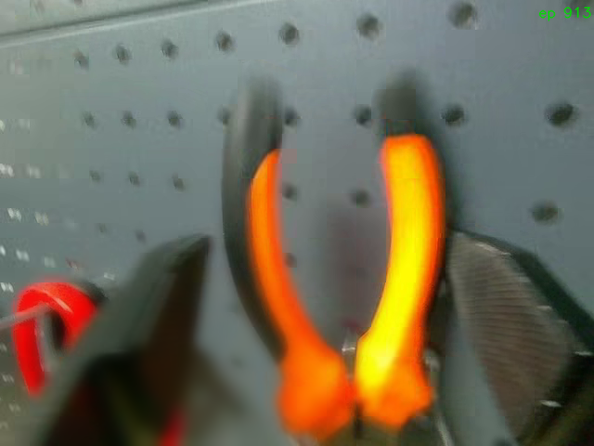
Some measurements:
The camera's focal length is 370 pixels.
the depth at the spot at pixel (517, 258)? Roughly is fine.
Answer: 0.08 m.
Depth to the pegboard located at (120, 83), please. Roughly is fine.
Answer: 0.15 m.
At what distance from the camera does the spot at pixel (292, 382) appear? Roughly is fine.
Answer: 0.09 m.
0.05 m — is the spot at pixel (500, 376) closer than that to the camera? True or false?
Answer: False.
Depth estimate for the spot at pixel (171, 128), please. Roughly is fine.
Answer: 0.14 m.
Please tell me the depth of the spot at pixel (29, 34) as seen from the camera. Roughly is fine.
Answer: 0.16 m.
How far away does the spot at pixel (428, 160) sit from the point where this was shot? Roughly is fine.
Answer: 0.10 m.
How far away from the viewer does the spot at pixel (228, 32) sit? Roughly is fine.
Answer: 0.13 m.
